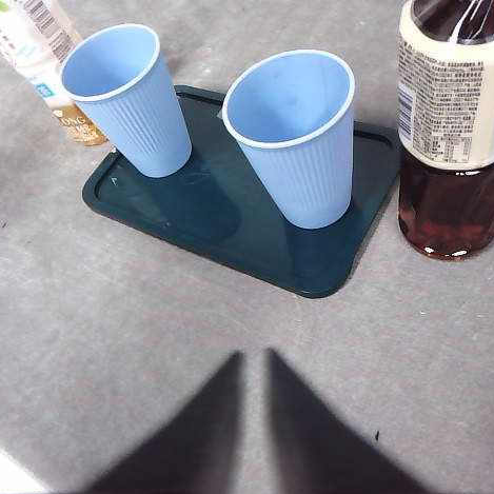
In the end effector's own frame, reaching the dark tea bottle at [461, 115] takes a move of four inches to the right, two inches up and four inches forward.
